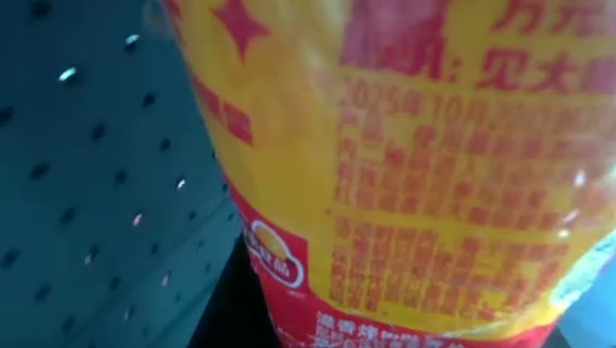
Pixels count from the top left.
(1) If I'm looking through this camera, how far away is pixel column 129, row 219? (Unit: cm) Reply in plain English.
Solution: Estimated at 21.1 centimeters.
(2) How far is pixel column 129, row 212 to pixel column 129, row 219? (Unit: cm) Reply in plain English.
Solution: Roughly 0.4 centimeters in a straight line.
(3) Work out how far pixel column 52, row 304 is from the camera's viewpoint. (Unit: cm) Reply in plain English.
Solution: Looks like 19.5 centimeters.
(4) If you measured straight from pixel column 180, row 115 to pixel column 52, row 304 with a ruler, what would you get? (Unit: cm) Reply in plain English.
Solution: 9.5 centimeters or so.
(5) How far away from the viewer does pixel column 129, row 212 sit? (Unit: cm) Reply in plain English.
Solution: Depth: 20.9 centimeters.
(6) Which is the far one, pixel column 137, row 271 or pixel column 92, row 220? Reply in plain English.
Solution: That's pixel column 137, row 271.
